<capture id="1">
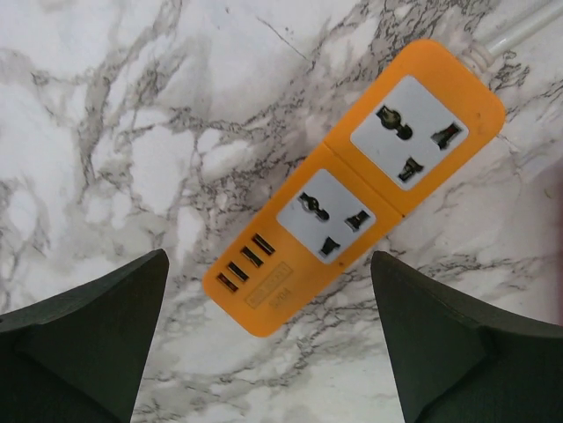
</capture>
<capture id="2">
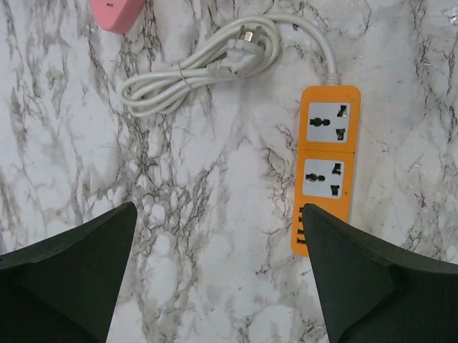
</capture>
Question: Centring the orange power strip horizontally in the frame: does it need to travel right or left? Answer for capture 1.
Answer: left

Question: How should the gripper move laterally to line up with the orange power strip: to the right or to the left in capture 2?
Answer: right

